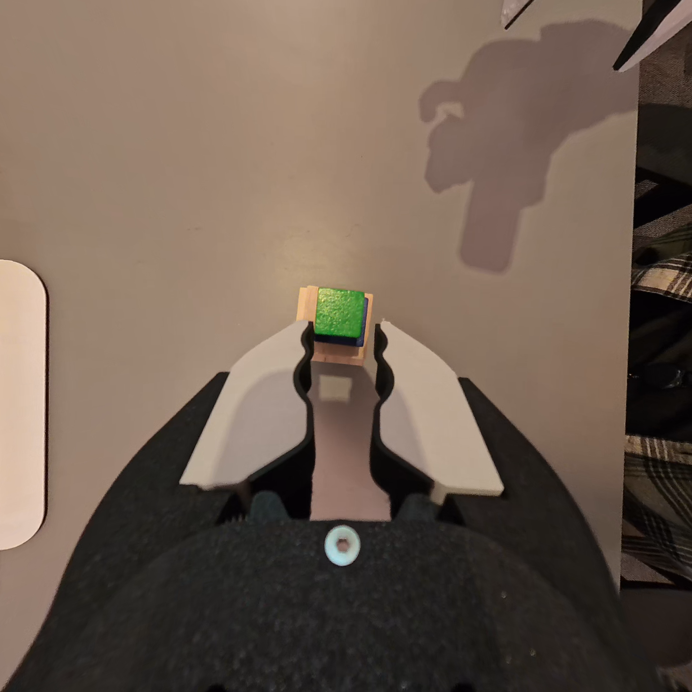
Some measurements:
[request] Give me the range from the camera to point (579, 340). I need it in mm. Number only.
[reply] 279
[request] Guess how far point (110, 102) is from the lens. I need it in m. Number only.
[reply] 0.235
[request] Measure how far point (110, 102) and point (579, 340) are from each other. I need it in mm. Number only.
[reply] 459
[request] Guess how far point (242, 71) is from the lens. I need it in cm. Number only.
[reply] 24.4
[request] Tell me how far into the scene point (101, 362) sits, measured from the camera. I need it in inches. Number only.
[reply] 9.3
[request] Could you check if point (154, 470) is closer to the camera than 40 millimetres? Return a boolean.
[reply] false
